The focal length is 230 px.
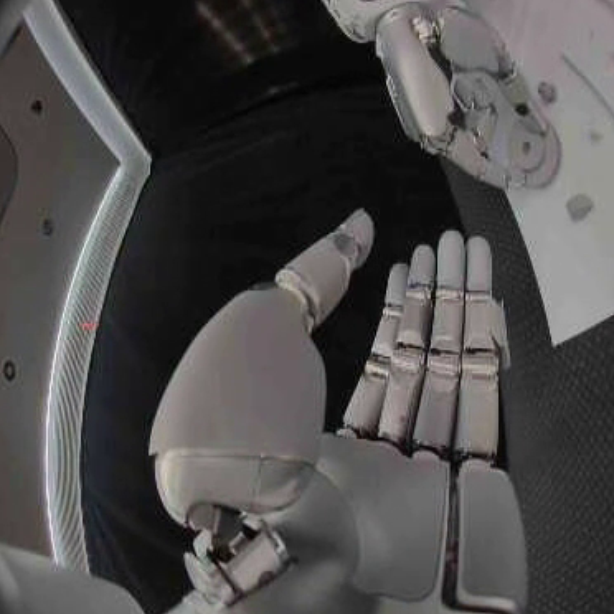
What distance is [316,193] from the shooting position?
0.851 metres

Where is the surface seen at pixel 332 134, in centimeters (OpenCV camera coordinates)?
(10.9, -65.8, 94.4)

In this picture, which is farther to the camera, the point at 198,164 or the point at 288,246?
the point at 198,164

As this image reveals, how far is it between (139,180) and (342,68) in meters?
1.452

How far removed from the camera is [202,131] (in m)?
1.266

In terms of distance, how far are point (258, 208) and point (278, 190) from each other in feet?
0.344

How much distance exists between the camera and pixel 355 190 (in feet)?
2.652

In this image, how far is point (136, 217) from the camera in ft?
3.994

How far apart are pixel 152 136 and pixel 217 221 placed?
96.9cm

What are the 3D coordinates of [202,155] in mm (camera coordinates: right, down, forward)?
(-656, -733, 1186)

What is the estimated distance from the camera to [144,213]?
1.195m

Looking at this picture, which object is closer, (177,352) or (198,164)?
(177,352)

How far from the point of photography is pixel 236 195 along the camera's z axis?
0.973 metres

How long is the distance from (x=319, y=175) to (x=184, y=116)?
3.462 feet

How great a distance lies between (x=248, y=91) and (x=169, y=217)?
2.435 ft

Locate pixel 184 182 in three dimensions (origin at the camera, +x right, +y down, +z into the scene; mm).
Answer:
(-739, -583, 1153)

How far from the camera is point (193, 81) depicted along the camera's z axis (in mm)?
973

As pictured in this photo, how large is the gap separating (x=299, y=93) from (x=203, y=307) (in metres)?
1.122

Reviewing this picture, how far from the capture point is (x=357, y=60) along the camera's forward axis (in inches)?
35.69

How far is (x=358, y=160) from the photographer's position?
2.792 feet
